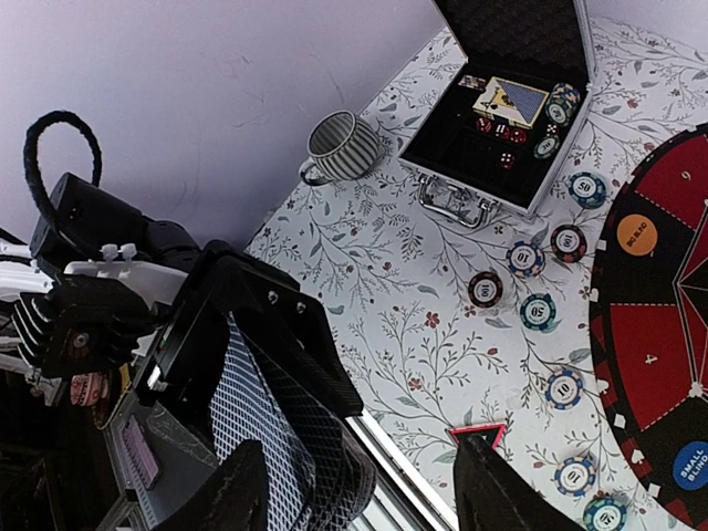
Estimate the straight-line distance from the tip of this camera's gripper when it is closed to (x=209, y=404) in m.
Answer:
0.119

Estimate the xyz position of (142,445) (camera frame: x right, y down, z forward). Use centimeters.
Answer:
(-43.2, 36.6, 61.7)

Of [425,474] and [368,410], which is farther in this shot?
[368,410]

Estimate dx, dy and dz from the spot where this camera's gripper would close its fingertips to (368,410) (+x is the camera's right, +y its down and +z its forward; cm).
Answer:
(1.4, 12.4, 33.6)

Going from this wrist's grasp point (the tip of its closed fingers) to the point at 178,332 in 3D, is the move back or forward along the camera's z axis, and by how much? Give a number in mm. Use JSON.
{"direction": "forward", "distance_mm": 72}

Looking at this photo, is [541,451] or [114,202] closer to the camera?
[114,202]

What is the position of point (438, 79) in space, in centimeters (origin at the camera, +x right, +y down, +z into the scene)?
(13.8, -30.7, 56.8)

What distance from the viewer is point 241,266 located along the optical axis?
164 mm

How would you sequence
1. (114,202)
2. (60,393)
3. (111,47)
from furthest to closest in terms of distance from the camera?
(60,393) > (111,47) > (114,202)

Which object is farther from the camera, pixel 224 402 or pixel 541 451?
pixel 541 451

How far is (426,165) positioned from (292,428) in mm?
421

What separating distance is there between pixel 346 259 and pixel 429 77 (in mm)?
341

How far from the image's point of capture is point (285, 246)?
604mm

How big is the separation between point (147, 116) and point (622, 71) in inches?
27.88

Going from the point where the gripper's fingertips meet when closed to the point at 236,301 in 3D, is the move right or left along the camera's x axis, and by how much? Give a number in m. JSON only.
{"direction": "left", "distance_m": 0.053}

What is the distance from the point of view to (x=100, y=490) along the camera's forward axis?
206.6 cm

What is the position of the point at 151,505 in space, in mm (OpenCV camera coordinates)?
(-404, 475, 561)

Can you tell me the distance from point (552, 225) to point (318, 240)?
1.097 feet

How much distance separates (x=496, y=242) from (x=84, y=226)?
403 millimetres

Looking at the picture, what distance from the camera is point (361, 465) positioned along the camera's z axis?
4.36 inches

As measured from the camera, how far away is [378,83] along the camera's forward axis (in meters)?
0.672

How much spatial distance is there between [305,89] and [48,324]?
61.3 centimetres

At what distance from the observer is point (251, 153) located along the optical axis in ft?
2.062

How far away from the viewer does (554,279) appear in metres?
0.371

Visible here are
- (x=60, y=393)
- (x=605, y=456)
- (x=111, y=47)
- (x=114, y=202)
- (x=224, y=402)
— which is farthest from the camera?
(x=60, y=393)

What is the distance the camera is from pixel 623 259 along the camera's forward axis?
332 millimetres

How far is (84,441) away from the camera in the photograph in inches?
94.01
